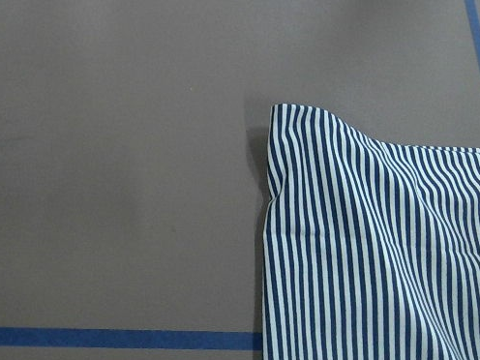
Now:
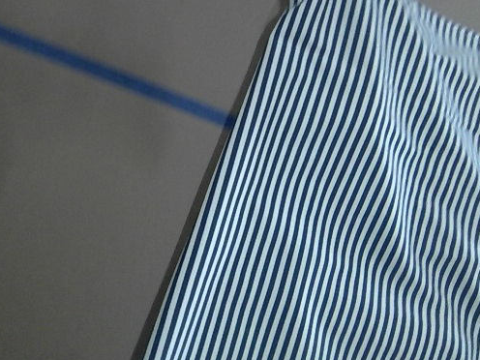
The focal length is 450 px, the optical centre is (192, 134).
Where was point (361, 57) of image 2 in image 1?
[356, 226]
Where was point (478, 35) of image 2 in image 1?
[455, 148]
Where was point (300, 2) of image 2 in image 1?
[279, 192]
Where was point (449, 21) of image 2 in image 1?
[422, 146]
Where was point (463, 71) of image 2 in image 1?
[456, 194]
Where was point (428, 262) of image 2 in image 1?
out of view
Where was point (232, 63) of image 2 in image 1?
[238, 280]
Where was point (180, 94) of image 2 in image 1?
[199, 333]
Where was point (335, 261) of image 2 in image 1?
out of view
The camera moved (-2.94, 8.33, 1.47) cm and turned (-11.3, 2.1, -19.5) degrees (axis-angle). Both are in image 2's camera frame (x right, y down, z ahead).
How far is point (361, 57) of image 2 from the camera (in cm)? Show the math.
Match in image 1: (356, 226)
Lens distortion: small
Without the rotation = (356, 226) rotated by (11.3, -2.1, 19.5) degrees = (309, 181)
Shift in y = 181 - 57 = 124 px
Pixels from centre = 181 - 134 = 47 px
Depth = (focal length * move down - pixels from centre * move ahead) / shift = (450 * 8.33 - 47 * 1.47) / 124 = (3748.5 - 69.09) / 124 = 3679.41 / 124 = 29.7 cm
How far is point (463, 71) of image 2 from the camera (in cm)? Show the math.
Match in image 1: (456, 194)
Lens distortion: small
Without the rotation = (456, 194) rotated by (11.3, -2.1, 19.5) degrees = (410, 184)
Shift in y = 184 - 71 = 113 px
Pixels from centre = 184 - 134 = 50 px
Depth = (focal length * move down - pixels from centre * move ahead) / shift = (450 * 8.33 - 50 * 1.47) / 113 = (3748.5 - 73.5) / 113 = 3675 / 113 = 32.5 cm
